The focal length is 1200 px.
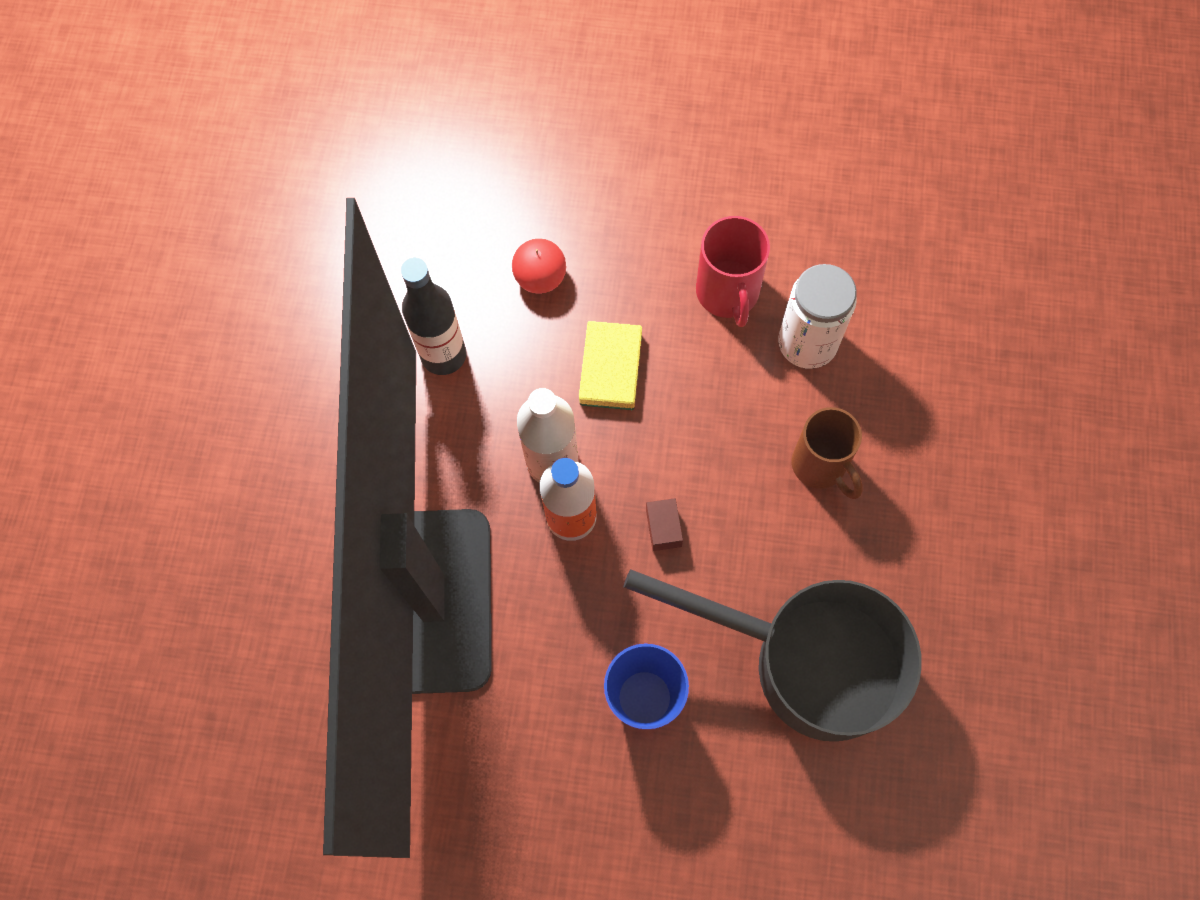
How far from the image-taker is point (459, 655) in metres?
1.406

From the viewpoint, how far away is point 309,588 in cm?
144.5

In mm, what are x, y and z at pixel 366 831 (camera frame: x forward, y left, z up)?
(1059, 206, -336)

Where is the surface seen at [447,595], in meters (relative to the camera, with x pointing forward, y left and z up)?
(1.429, 0.181, -0.173)

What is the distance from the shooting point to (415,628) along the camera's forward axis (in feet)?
4.650

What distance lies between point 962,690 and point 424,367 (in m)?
0.764

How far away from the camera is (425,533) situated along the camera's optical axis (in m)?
1.455

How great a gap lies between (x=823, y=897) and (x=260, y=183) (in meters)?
1.150

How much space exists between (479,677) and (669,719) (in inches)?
9.50

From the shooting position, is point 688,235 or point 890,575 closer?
point 890,575

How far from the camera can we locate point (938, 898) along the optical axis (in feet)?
4.330

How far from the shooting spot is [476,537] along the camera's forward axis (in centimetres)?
145.2

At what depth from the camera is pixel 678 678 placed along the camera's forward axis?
1.334 m

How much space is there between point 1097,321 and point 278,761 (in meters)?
1.147

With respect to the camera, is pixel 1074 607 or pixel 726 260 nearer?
pixel 1074 607

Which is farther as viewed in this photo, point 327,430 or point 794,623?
point 327,430

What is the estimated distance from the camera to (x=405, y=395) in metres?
1.367
